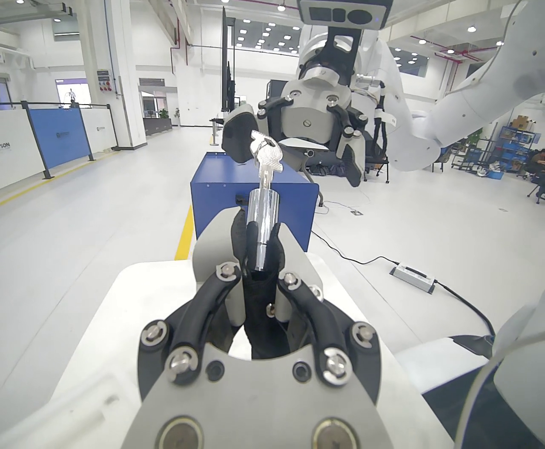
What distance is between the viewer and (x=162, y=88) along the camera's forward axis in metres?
6.148

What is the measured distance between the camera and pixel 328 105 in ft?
0.630

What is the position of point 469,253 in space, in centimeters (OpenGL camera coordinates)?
(206.1, -24.6, -187.9)

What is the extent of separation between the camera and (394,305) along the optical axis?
129.1 cm

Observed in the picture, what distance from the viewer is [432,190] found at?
11.869ft

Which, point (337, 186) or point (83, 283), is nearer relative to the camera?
point (83, 283)

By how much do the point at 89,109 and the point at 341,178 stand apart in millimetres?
5344

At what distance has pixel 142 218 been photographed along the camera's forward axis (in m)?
2.087

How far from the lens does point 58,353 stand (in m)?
0.874

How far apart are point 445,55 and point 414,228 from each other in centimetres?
711.2

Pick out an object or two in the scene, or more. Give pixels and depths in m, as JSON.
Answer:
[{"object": "key", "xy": [268, 157], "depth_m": 0.143}, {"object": "lock", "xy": [260, 221], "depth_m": 0.124}]

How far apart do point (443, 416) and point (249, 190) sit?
0.905 metres

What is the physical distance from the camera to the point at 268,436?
0.149ft

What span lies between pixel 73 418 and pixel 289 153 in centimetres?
273.5

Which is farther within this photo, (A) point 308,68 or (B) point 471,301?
(B) point 471,301

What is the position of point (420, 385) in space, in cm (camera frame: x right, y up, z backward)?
(45.7, -45.1, -53.7)

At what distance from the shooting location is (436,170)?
509.1 cm

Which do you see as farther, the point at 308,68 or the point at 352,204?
the point at 352,204
